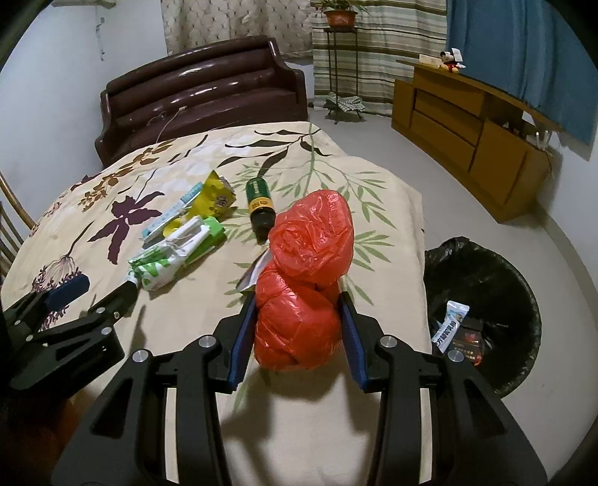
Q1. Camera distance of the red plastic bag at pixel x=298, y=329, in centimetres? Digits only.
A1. 9.0

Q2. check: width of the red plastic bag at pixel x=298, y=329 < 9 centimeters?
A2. yes

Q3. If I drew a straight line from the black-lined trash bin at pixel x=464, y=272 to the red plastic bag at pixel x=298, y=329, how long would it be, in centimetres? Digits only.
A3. 35.5

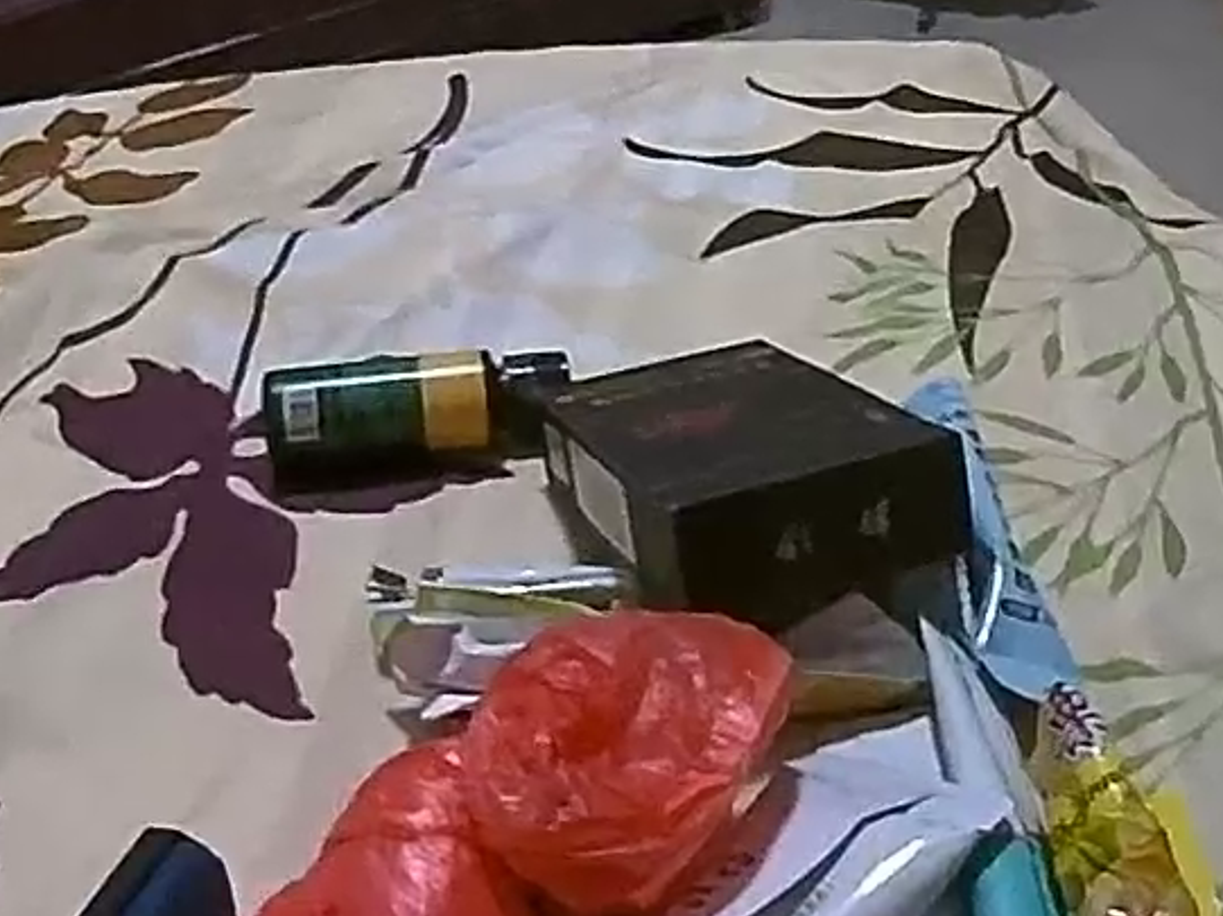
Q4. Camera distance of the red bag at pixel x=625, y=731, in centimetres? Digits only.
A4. 19.3

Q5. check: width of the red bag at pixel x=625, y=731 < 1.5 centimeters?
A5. no

